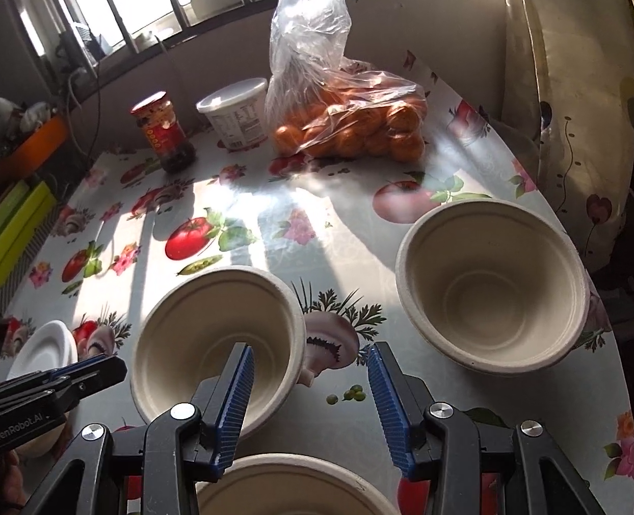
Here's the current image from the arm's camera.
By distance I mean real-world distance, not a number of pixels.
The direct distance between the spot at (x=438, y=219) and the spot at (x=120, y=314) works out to 32.9 centimeters.
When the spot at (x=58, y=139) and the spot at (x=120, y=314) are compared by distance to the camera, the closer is the spot at (x=120, y=314).
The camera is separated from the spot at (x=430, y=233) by 20.8 centimeters.
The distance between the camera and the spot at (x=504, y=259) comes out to 20.9 centimeters.
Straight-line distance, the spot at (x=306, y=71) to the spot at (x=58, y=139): 68.2 centimeters.
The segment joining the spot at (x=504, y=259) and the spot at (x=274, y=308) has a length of 17.5 centimeters.
